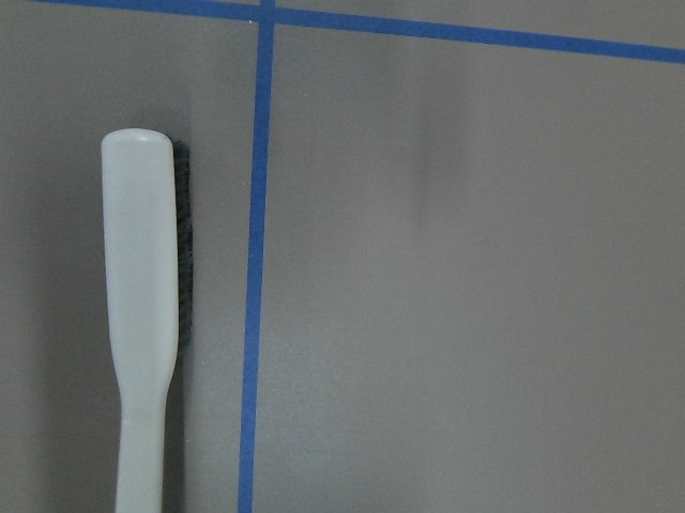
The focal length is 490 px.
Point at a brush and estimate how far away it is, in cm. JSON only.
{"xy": [146, 200], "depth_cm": 28.3}
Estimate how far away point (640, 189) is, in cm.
35.0
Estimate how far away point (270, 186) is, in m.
0.33
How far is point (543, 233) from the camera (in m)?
0.35
